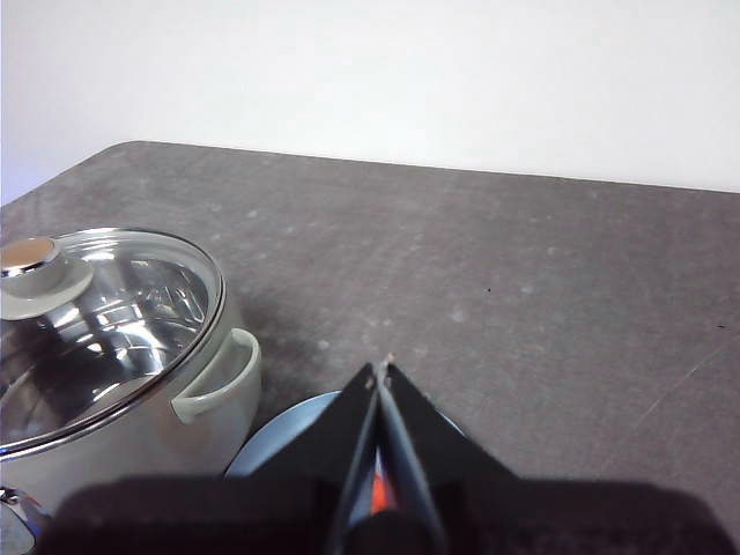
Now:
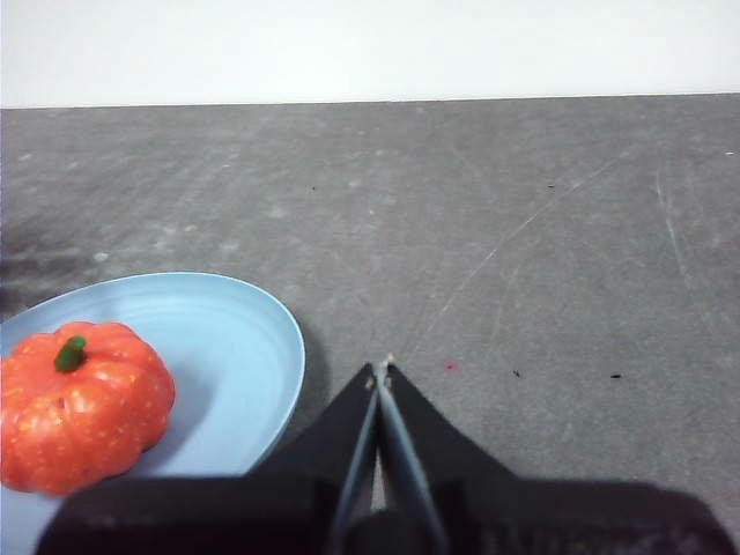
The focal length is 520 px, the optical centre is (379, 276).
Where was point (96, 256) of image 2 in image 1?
[320, 343]
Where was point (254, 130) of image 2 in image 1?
[435, 203]
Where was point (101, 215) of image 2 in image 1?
[318, 296]
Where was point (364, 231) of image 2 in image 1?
[536, 354]
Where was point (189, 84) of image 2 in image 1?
[379, 145]
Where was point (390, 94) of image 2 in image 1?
[564, 170]
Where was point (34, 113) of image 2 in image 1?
[250, 157]
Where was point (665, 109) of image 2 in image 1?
out of view
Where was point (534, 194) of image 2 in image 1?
[703, 335]
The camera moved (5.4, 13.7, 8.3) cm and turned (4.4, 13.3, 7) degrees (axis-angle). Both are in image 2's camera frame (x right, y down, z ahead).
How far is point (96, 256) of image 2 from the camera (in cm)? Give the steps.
Match in image 1: (320, 343)
Lens distortion: small
Corrected for the turn = (320, 343) rotated by (-4.4, -13.3, -7) degrees = (203, 404)
Shift in y = 404 - 256 = 148 px
Pixels from centre = 404 - 276 = 128 px
Depth = (focal length * move down - pixels from centre * move ahead) / shift = (520 * 13.7 - 128 * 8.3) / 148 = (7124 - 1062.4) / 148 = 6061.6 / 148 = 41.0 cm
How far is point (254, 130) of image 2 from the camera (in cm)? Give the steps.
Match in image 1: (435, 203)
Lens distortion: small
Corrected for the turn = (435, 203) rotated by (-4.4, -13.3, -7) degrees = (307, 244)
Shift in y = 244 - 130 = 114 px
Pixels from centre = 244 - 276 = -32 px
Depth = (focal length * move down - pixels from centre * move ahead) / shift = (520 * 13.7 - (-32) * 8.3) / 114 = (7124 - (-265.6)) / 114 = 7389.6 / 114 = 64.8 cm
